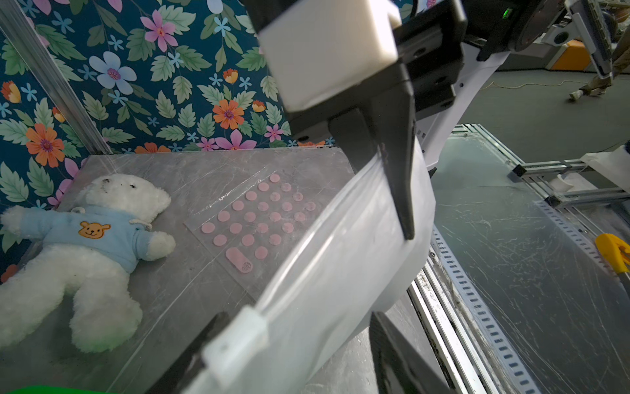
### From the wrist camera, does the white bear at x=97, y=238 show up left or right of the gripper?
left

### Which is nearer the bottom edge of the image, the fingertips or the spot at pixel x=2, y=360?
the spot at pixel x=2, y=360

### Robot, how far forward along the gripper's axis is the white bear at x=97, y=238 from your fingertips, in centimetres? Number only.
22

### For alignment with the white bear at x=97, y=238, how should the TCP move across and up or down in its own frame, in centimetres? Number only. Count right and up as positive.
(-33, -12)

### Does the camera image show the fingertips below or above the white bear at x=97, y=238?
below

